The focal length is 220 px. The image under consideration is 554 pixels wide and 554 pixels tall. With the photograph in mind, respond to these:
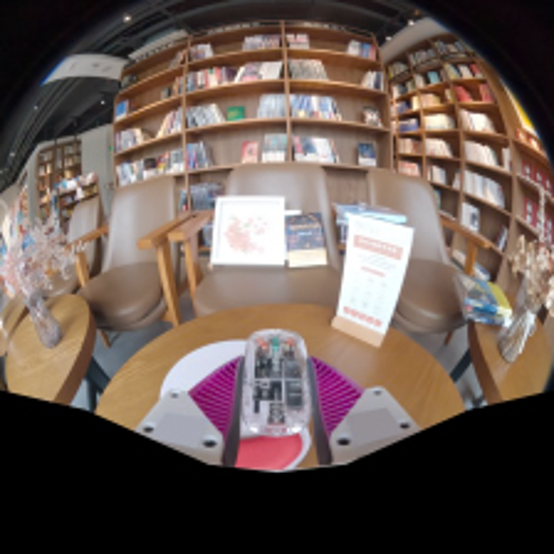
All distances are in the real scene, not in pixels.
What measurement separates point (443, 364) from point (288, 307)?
1016 millimetres

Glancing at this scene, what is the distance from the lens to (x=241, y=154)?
180.2cm

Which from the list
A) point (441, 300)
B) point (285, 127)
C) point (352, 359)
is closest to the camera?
point (352, 359)

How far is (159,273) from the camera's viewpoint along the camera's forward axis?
84.5 cm

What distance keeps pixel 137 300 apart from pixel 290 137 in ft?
5.154

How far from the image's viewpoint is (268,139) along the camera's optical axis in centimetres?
151.2

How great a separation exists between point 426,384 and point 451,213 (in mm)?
2793

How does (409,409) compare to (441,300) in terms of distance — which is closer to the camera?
(409,409)

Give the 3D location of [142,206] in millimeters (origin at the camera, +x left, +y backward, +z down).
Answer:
(701, -921, -362)

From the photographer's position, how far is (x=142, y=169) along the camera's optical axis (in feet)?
5.294

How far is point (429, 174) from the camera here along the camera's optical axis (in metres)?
2.144

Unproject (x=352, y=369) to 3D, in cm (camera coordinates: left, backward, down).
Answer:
(-12.4, -31.8, 15.4)

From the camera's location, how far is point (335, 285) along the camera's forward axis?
0.718 metres

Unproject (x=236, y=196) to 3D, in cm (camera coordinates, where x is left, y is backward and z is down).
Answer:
(18.3, -91.3, -35.6)

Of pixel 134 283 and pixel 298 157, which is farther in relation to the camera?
pixel 298 157

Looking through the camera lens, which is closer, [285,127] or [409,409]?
[409,409]

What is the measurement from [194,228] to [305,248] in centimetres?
43.1

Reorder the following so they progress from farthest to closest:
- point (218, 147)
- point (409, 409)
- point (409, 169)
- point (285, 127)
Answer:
point (409, 169), point (218, 147), point (285, 127), point (409, 409)

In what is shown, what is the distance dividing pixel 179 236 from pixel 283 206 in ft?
1.443

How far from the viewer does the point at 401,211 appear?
877 millimetres

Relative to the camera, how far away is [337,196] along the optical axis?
76.43 inches

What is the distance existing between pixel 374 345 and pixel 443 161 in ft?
9.598

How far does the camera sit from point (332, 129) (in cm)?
161.9
